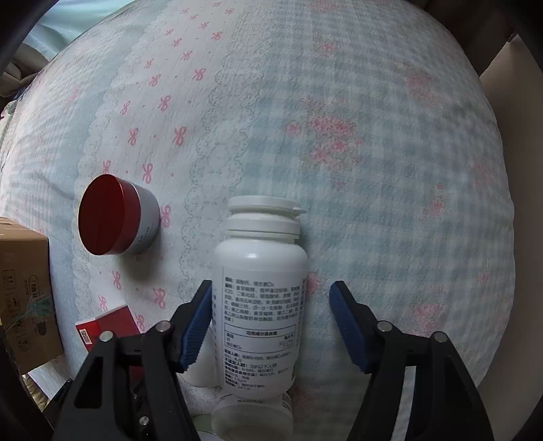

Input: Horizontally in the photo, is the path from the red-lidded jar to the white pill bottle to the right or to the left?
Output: Right.
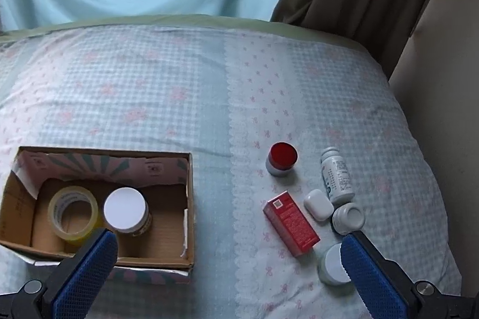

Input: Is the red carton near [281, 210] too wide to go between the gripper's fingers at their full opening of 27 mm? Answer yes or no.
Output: Yes.
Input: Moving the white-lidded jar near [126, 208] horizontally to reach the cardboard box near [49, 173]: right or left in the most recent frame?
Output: Left.
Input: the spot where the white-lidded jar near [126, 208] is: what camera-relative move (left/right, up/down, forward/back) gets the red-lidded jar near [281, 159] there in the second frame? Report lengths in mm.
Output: Left: 251 mm, down: 73 mm, back: 99 mm.
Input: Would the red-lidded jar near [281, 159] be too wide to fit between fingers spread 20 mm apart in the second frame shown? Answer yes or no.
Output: Yes.
